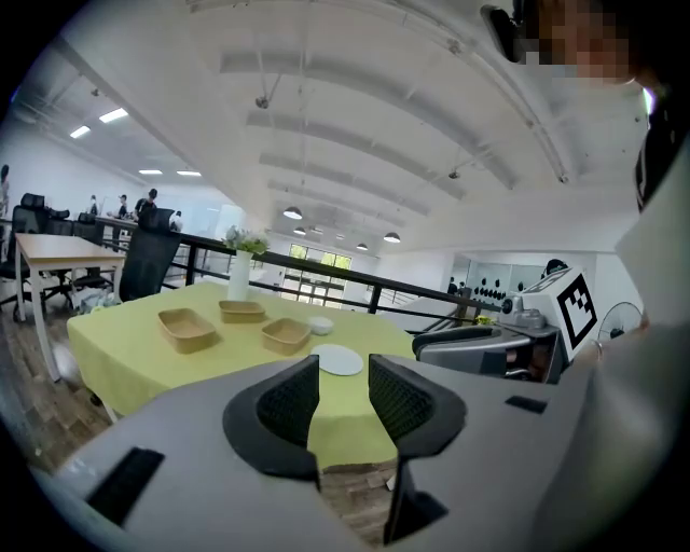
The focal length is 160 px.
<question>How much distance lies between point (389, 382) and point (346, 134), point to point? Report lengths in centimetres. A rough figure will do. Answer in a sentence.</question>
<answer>From point (389, 382) to point (346, 134) it is 428 cm.</answer>
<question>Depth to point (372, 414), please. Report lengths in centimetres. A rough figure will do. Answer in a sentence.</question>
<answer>The z-distance from the camera to point (372, 414) is 27 cm.</answer>
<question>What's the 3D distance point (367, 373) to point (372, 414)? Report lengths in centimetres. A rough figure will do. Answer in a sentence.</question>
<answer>Point (372, 414) lies at a distance from point (367, 373) of about 14 cm.</answer>
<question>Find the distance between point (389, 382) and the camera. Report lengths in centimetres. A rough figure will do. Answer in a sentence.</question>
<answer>Point (389, 382) lies at roughly 8 cm from the camera.</answer>
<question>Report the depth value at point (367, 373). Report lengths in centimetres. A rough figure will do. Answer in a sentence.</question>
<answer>From the viewpoint of this photo, point (367, 373) is 41 cm away.</answer>
